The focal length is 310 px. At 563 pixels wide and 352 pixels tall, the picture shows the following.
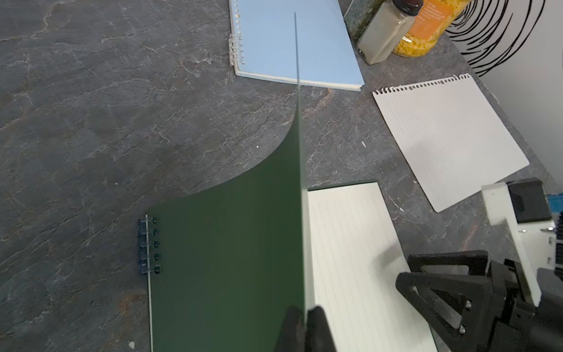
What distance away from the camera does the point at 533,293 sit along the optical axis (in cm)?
24.3

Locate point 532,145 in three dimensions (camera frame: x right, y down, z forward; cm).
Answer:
(49.0, -5.5, 56.8)

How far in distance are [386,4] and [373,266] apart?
323 mm

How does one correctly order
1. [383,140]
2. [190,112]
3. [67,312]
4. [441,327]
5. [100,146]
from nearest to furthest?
[67,312], [441,327], [100,146], [190,112], [383,140]

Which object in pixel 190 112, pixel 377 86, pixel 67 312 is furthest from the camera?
pixel 377 86

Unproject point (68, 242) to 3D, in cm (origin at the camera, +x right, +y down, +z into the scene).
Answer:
(-16.6, 4.7, 26.8)

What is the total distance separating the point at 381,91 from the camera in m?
0.451

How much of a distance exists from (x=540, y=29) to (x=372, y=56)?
331mm

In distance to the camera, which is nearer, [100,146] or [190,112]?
[100,146]

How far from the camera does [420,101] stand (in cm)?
47.1

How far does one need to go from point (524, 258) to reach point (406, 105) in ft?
0.874

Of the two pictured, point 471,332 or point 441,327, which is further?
point 441,327

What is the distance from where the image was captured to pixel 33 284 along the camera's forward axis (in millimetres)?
253

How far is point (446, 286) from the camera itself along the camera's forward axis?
268 mm

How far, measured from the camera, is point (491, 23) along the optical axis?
56.0 cm

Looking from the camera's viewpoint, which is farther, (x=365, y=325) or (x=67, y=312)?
(x=365, y=325)

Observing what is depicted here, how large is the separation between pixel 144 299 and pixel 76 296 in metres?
0.046

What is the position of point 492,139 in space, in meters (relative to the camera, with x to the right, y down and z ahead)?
(0.354, -0.058, 0.492)

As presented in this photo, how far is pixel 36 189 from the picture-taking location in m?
0.274

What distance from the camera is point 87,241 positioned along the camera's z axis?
0.272 metres

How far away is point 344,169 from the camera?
1.237 feet

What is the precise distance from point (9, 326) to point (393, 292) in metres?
0.318

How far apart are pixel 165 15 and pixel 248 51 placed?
0.355ft
